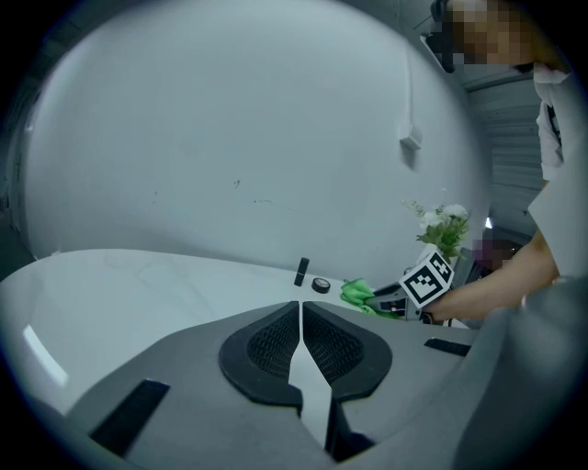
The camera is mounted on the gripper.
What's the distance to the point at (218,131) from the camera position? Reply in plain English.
27.7 centimeters, roughly.
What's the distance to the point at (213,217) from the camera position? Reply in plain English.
33.2 centimeters, roughly.
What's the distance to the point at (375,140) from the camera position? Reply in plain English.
36.6 centimeters, roughly.
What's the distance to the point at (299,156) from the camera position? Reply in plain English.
33.8 centimeters, roughly.
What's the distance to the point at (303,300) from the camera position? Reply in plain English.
29.0 centimeters, roughly.
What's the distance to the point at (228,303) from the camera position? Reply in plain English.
22.1 centimeters, roughly.
